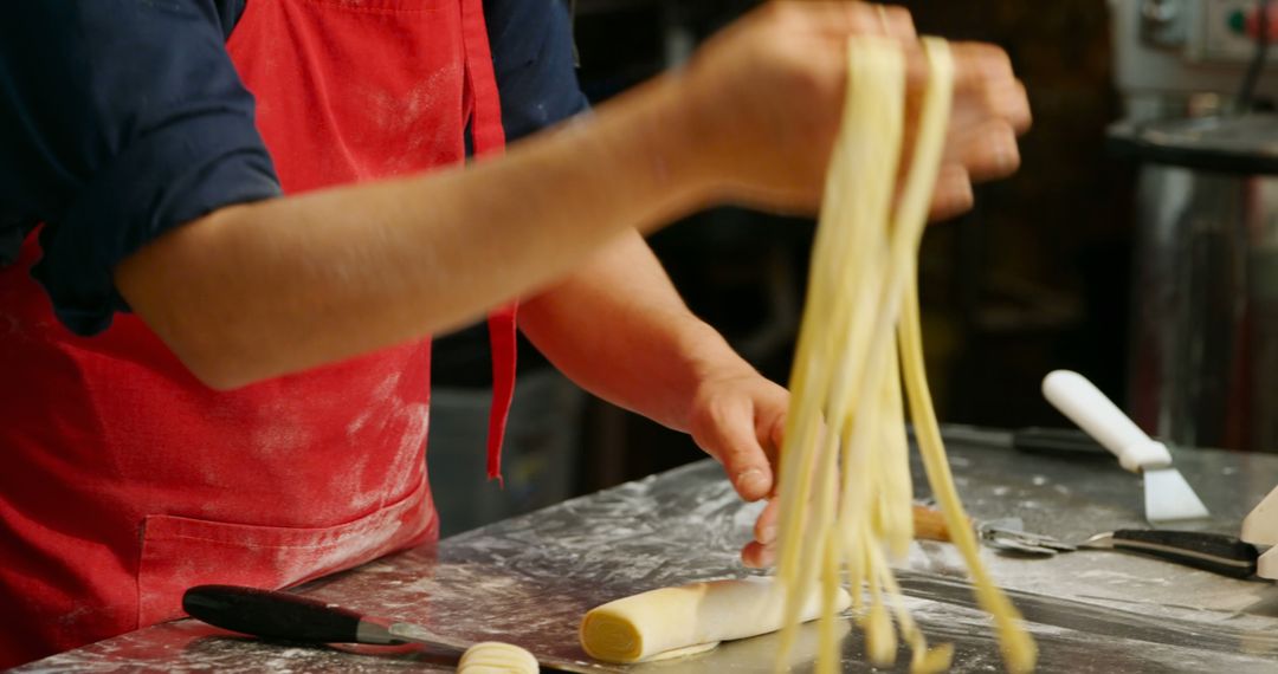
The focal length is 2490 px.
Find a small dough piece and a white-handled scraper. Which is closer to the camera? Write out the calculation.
Small dough piece: pixel (689, 619), depth ≈ 119.5 cm
White-handled scraper: pixel (1127, 447), depth ≈ 150.6 cm
Comparison: 119.5 < 150.6
Closer to the camera: small dough piece
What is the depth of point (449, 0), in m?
1.327
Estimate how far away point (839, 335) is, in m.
1.054
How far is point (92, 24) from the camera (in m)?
1.060
